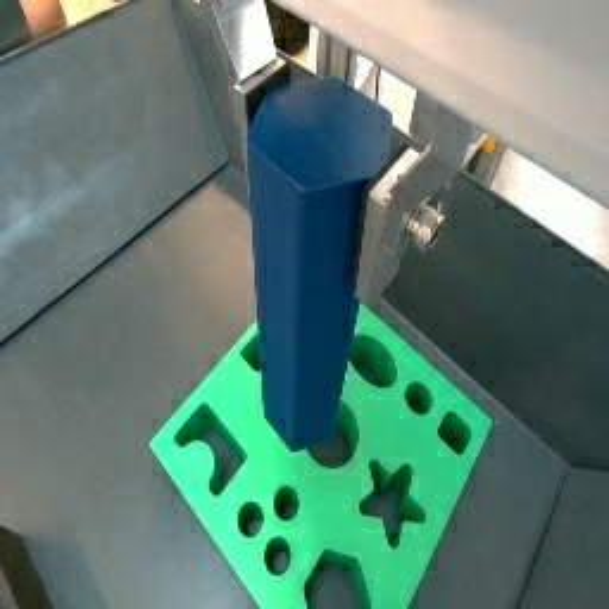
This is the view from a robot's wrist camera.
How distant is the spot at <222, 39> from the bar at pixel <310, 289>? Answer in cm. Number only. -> 6.9
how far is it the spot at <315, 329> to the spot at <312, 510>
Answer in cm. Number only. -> 20.7
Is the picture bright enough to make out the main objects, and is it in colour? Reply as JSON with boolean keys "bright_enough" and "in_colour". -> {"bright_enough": true, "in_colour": true}
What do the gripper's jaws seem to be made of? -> Silvery metal
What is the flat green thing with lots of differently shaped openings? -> A board with shaped cutouts
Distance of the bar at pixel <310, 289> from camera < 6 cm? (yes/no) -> No
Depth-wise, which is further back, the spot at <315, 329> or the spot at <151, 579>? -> spot at <151, 579>
